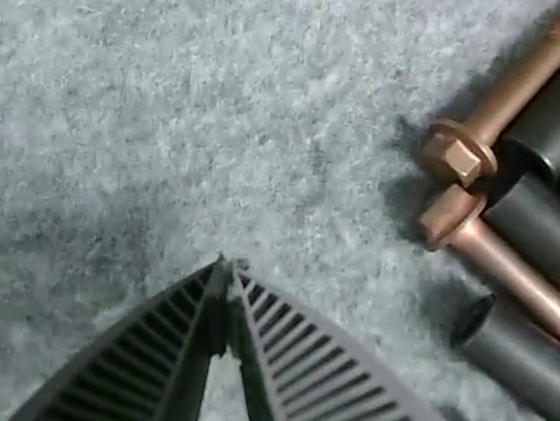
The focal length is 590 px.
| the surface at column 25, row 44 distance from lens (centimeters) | 17.6 |
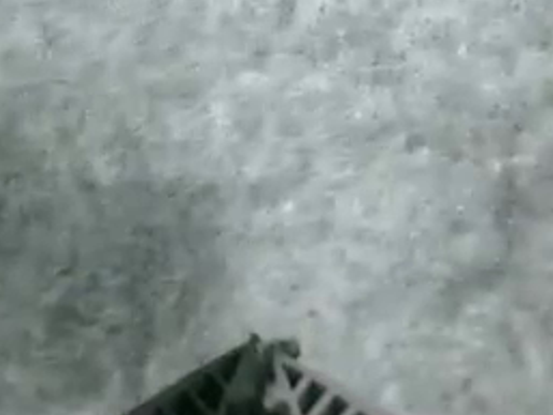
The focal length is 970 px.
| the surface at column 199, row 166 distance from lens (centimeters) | 14.8 |
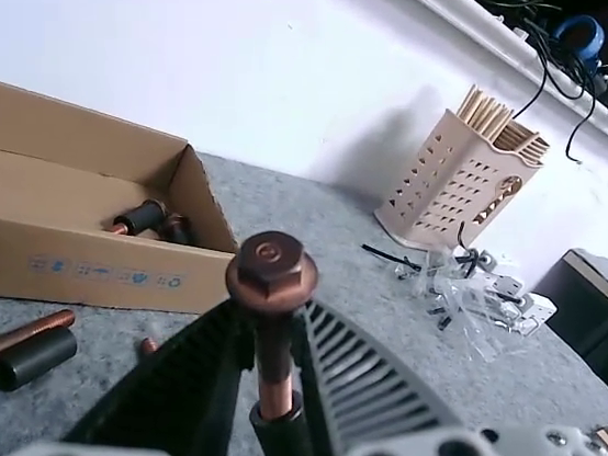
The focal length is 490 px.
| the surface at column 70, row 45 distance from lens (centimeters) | 40.8 |
